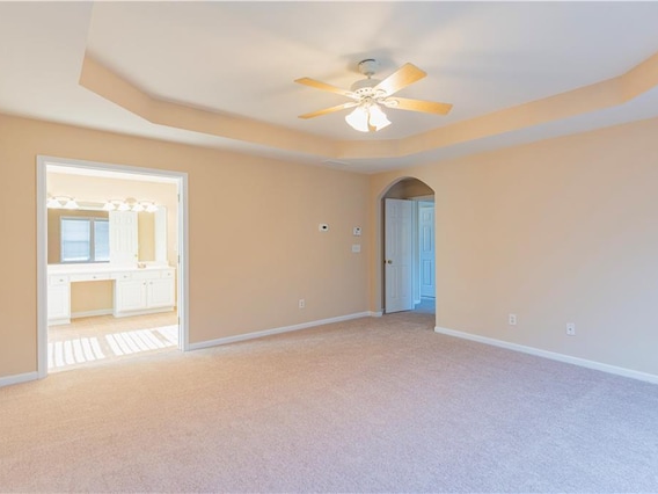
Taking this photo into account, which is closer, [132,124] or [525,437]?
[525,437]

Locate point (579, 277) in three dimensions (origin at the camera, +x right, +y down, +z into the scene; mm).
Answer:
(2691, 329, 3866)

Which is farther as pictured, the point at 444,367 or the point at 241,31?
the point at 444,367

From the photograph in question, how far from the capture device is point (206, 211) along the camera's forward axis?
4716 millimetres

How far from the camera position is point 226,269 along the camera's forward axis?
16.0 feet

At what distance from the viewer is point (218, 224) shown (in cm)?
481

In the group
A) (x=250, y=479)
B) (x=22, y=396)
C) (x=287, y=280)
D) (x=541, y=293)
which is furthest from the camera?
(x=287, y=280)

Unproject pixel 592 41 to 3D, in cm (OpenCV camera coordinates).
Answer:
(180, -140, 245)

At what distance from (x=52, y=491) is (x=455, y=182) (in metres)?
4.95

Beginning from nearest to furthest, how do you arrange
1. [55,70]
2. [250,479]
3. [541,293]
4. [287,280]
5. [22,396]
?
[250,479], [55,70], [22,396], [541,293], [287,280]

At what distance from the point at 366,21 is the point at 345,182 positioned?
3.86m

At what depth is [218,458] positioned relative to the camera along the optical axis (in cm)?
228

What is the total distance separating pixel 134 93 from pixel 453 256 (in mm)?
4197

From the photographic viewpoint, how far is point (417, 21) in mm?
2280

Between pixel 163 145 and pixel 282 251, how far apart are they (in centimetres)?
202

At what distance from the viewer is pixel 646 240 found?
3.38 meters

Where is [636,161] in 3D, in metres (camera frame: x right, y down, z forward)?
(2.95, -0.82, 3.44)

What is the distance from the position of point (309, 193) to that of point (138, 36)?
11.1 feet

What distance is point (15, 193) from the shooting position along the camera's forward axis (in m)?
3.57

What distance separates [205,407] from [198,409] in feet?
0.19

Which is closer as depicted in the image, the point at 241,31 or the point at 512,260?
the point at 241,31

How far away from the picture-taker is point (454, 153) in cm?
481

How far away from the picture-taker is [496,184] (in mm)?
4611
